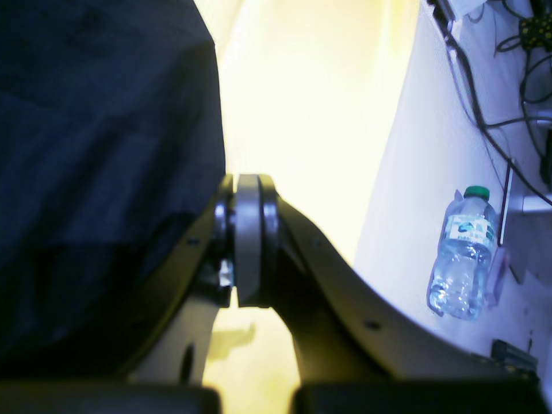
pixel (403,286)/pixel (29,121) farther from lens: pixel (403,286)
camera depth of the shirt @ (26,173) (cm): 14.8
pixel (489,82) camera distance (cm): 67.4
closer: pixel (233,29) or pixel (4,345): pixel (4,345)
